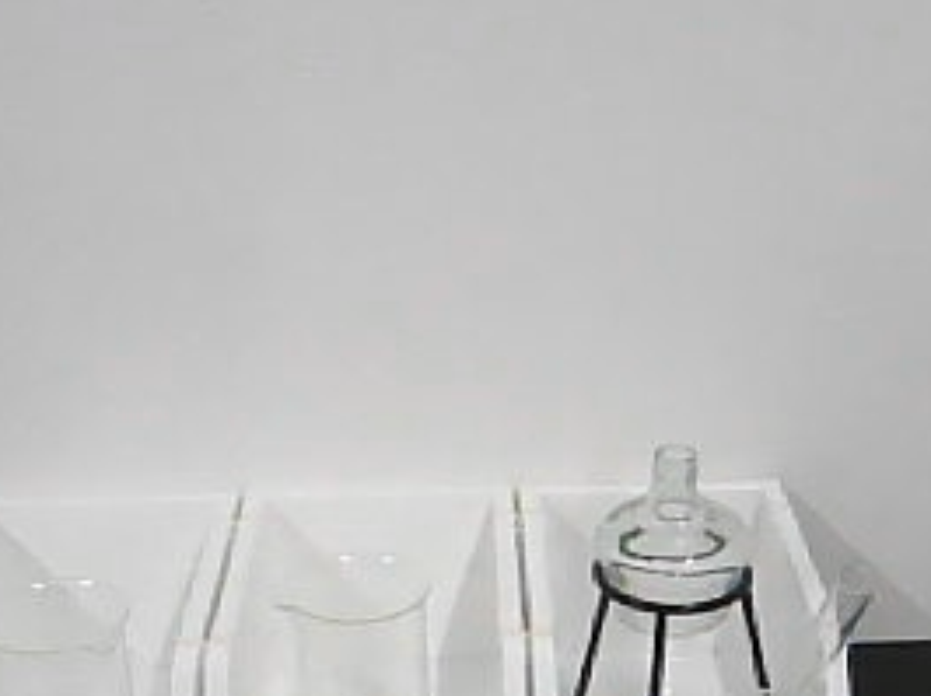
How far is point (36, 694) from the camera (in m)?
0.974
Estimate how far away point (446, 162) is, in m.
0.924
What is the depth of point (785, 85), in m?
0.915
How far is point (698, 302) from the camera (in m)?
0.964
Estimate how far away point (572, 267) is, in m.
0.953
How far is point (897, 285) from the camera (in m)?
0.964
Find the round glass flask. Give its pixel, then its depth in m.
(677, 564), 0.899 m
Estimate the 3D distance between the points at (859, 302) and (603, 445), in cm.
16.6
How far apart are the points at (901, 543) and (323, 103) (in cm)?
42.1
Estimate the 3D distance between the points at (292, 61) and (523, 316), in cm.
18.5
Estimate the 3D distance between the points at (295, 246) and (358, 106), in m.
0.084
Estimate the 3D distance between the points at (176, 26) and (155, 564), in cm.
30.0
